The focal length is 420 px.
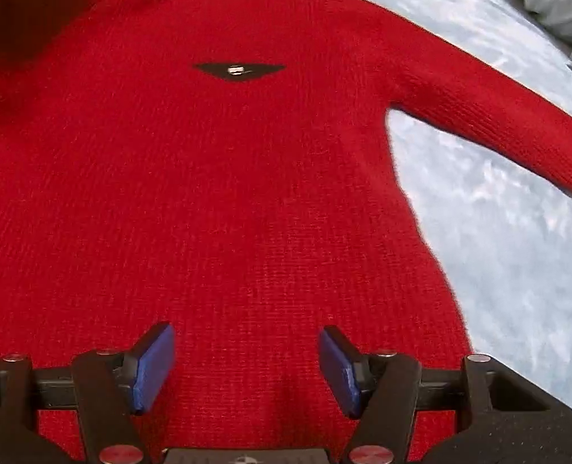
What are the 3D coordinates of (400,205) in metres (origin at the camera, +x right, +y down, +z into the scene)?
(0.082, -0.019, 0.291)

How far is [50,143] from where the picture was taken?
0.988ft

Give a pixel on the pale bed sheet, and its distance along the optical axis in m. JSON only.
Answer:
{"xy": [535, 284], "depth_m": 0.295}

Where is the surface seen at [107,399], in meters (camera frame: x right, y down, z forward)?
(-0.034, 0.033, 0.071)

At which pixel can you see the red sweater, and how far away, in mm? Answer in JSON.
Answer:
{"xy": [195, 194], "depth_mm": 295}

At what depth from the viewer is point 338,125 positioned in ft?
1.10

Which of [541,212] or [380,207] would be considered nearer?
[380,207]

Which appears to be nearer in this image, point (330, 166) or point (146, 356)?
point (146, 356)

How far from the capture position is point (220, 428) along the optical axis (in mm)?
204

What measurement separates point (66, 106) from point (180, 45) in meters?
0.13

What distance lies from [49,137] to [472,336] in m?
0.36

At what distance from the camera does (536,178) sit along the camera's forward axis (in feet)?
1.18

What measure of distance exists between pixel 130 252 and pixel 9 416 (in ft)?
0.69

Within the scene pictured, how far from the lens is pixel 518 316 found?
0.28 m

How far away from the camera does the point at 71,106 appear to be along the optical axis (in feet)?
1.07

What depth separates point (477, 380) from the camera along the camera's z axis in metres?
0.08

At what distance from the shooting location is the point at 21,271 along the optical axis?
24.0cm

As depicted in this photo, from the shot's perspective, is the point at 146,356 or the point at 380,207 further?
the point at 380,207

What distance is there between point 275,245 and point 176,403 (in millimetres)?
117
